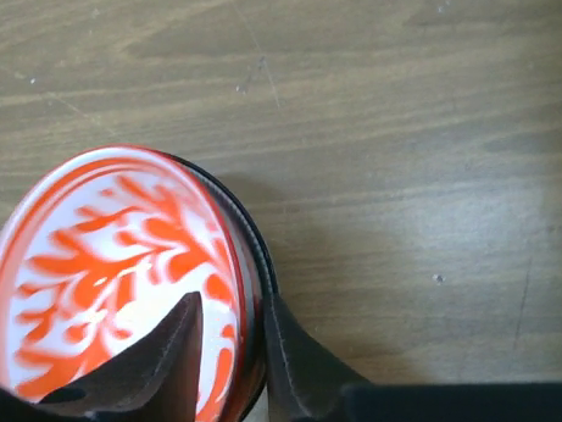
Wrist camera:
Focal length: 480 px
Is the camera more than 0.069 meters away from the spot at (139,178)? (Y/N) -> Y
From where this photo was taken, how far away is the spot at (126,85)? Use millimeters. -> 237 millimeters
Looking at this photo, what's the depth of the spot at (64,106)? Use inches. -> 9.6 inches
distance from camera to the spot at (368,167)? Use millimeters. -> 213 millimeters
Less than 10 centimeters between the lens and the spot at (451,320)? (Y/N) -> N
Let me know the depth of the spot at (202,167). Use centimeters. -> 22.7 centimeters
